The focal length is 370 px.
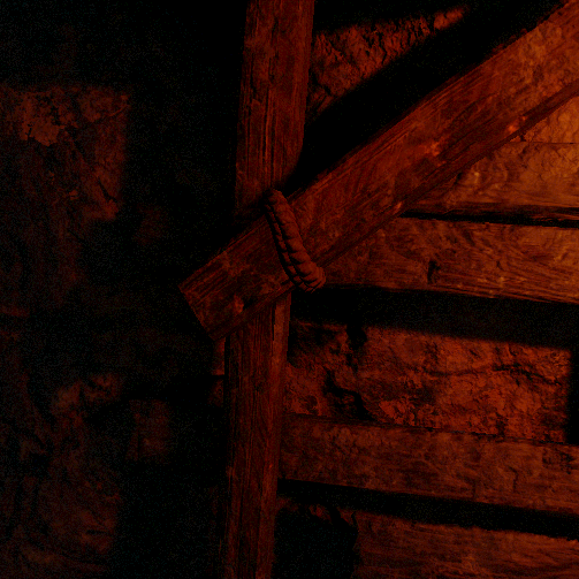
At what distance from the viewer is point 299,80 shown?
43.1 inches

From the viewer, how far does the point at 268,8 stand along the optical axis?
3.58 ft

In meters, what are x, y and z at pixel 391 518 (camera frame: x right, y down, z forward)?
(0.36, 0.79, 1.23)

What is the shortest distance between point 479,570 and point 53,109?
2.31m

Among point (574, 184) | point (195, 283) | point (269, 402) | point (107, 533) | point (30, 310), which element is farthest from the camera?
point (30, 310)

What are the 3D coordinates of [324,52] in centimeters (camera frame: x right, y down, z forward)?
(14, -96, 155)

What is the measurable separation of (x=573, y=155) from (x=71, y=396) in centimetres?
206

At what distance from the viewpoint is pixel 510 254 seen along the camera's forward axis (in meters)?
1.19

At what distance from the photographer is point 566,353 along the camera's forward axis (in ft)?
5.08

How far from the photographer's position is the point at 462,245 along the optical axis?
1.20 metres

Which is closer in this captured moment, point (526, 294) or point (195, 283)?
point (195, 283)

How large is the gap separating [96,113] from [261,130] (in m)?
0.86

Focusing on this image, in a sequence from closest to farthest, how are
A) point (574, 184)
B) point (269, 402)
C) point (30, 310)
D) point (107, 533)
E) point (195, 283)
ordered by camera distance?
point (195, 283) < point (269, 402) < point (574, 184) < point (107, 533) < point (30, 310)

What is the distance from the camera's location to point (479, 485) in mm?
1170

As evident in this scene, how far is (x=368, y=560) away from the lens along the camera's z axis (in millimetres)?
1214

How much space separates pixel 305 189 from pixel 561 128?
46.7 inches

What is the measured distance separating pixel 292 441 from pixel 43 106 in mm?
1625

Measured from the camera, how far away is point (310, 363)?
1.59 metres

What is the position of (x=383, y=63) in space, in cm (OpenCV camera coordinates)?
(37, -88, 150)

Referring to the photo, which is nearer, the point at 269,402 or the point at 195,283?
the point at 195,283

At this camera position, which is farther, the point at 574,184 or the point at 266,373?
the point at 574,184

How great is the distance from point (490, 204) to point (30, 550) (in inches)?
87.3

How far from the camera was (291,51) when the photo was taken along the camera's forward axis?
42.5 inches
